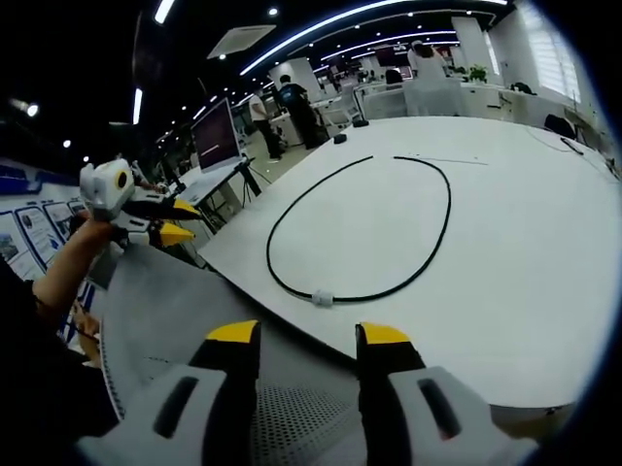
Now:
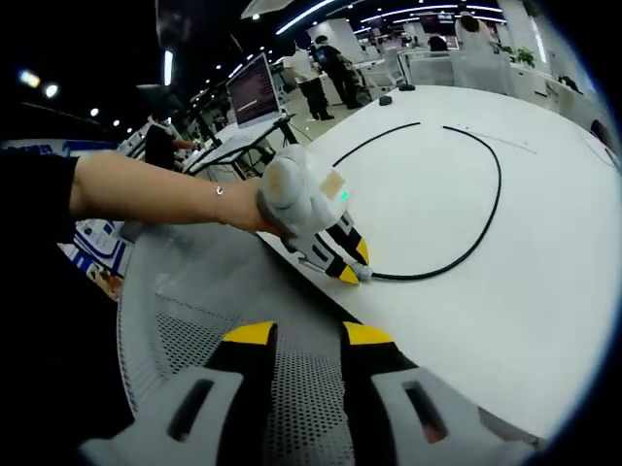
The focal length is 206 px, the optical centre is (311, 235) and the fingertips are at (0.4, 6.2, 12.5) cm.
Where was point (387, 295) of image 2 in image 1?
[349, 317]
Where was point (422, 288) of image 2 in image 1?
[383, 305]
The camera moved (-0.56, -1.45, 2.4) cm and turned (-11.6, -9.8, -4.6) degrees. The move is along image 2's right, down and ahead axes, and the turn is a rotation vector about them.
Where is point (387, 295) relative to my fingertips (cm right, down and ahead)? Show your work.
Match in image 1: (349, 317)
Lens distortion: too large to triangulate
Depth ≈ 24.7 cm
Right of the camera ≈ 9.8 cm
Down from the camera ≈ 7.8 cm
From the fingertips = (right, down, depth) − fingertips = (9.8, 7.8, 24.7) − (0.4, 6.2, 12.5) = (9.4, 1.6, 12.2) cm
Between the fingers? no
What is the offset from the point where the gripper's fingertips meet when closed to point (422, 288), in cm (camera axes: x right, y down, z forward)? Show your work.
Match in image 1: (383, 305)
Lens distortion: noticeable, but triangulation still works here
With the camera's turn undone = (383, 305) rotated by (11.6, 9.8, 4.6) degrees = (416, 271)
Parallax in y = 271 − 288 = -17 px
Pixels from centre = 271 − 235 = 36 px
Depth = (focal length × move down − pixels from centre × move ahead) / parallax = (206 × (-1.45) − 36 × 2.4) / (-17) = (-298.7 − 86.4) / (-17) = -385.1 / (-17) = 22.7 cm
Right of the camera ≈ 14.0 cm
Down from the camera ≈ 6.7 cm
From the fingertips = (right, down, depth) − fingertips = (14.0, 6.7, 22.7) − (0.4, 6.2, 12.5) = (13.6, 0.5, 10.2) cm
Between the fingers? no
